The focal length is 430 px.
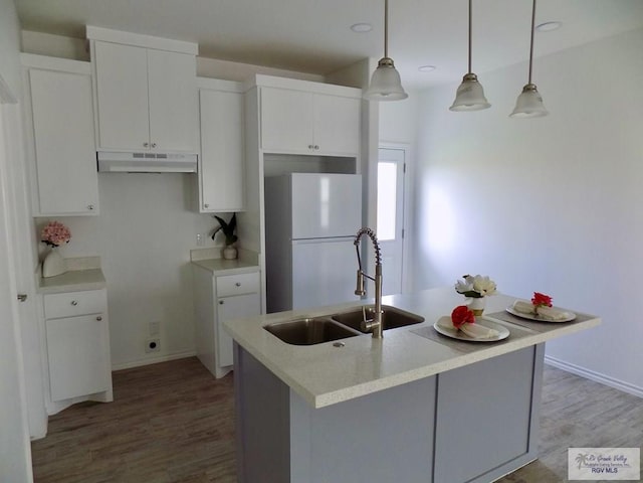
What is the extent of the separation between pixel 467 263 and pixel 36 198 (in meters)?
3.91

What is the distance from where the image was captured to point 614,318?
133 inches

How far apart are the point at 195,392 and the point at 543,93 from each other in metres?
3.79

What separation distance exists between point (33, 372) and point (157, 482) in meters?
1.04

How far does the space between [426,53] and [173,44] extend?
2.07m

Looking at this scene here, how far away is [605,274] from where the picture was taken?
3.41 meters

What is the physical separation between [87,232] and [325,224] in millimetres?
1909

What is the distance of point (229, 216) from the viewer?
4000 millimetres

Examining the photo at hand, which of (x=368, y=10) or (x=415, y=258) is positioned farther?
(x=415, y=258)

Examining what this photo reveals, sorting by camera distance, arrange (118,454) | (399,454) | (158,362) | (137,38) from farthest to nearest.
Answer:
(158,362)
(137,38)
(118,454)
(399,454)

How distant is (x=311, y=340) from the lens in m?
2.20

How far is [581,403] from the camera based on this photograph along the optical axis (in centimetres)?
314

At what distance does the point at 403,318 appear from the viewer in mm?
2295

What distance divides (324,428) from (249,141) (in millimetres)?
2539

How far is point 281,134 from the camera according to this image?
3.55 metres

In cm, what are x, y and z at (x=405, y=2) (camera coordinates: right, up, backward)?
(52, 149, -270)

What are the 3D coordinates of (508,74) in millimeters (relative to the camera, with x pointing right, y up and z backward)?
(1753, 1556, -4047)

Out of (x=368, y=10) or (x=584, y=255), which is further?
(x=584, y=255)

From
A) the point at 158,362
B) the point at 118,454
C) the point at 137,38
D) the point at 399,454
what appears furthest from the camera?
the point at 158,362

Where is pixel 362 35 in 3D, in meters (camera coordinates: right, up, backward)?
(0.31, 1.55, -3.25)

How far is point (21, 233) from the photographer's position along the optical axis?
2.54m

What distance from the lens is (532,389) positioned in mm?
2383

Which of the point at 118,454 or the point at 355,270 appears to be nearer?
the point at 118,454
